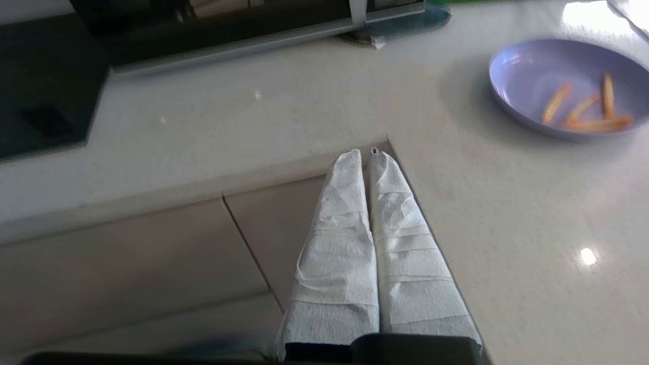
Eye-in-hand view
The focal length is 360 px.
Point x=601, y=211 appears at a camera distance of 35.1 centimetres.
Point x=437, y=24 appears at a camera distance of 56.0 centimetres.
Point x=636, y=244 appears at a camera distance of 32.6 centimetres.
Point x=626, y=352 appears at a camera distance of 27.2 centimetres.
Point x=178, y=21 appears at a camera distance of 48.6 centimetres.
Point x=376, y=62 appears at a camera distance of 53.0 centimetres.
